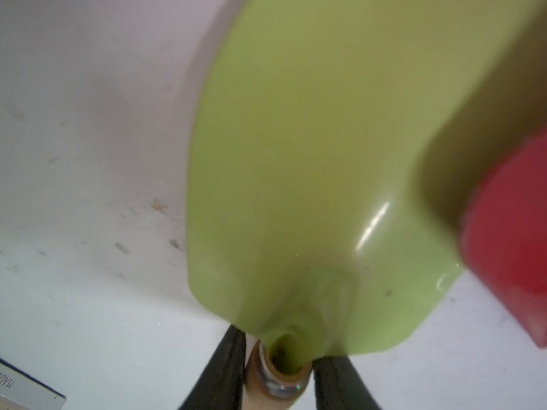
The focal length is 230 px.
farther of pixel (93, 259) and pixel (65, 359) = pixel (65, 359)
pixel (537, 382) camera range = 91 mm
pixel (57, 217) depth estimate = 76 mm
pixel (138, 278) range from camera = 90 mm
